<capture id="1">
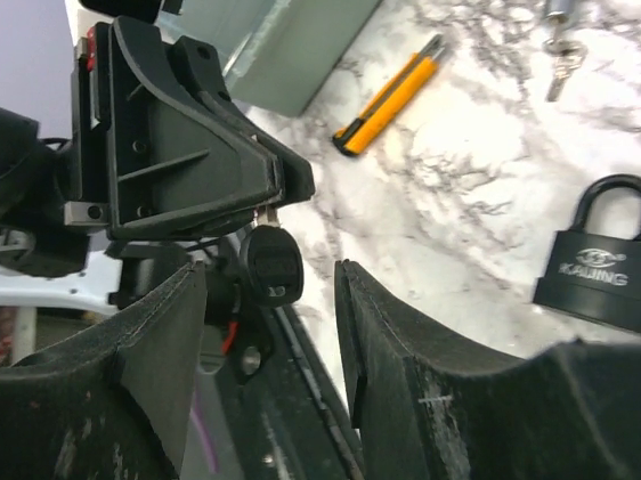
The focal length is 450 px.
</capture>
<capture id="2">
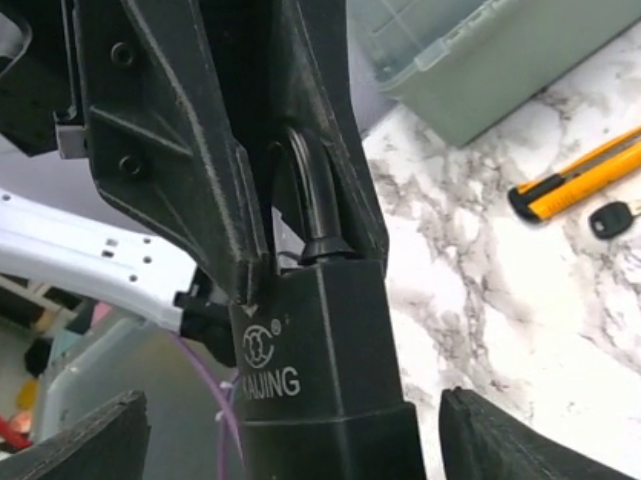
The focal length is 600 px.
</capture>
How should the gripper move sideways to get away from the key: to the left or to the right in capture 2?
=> Left.
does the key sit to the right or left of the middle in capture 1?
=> Right.
